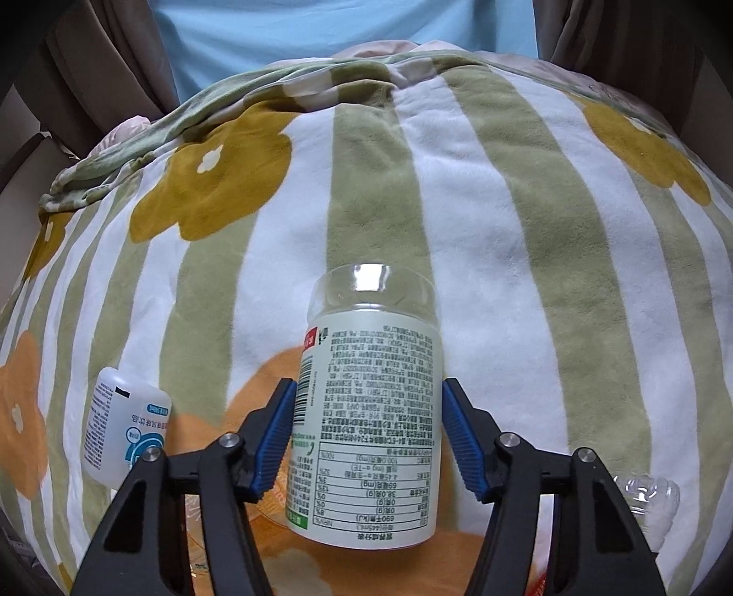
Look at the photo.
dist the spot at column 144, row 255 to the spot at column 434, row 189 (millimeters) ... 295
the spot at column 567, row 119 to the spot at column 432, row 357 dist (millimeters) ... 290
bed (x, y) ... column 504, row 206
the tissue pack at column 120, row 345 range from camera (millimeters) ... Not found
